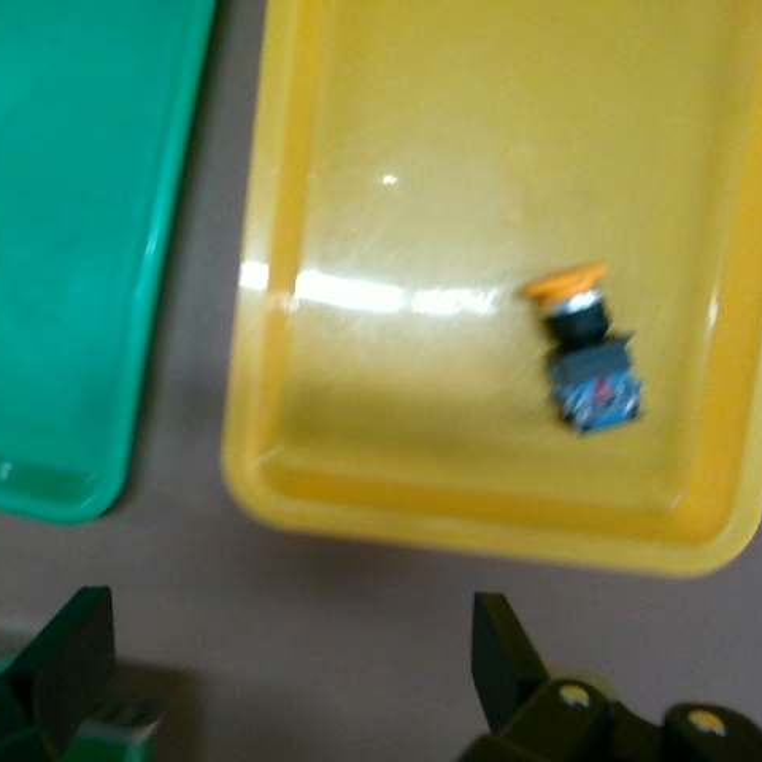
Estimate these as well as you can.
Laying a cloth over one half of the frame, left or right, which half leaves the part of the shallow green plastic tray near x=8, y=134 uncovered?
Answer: right
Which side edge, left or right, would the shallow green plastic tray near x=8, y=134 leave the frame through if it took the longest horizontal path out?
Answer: right
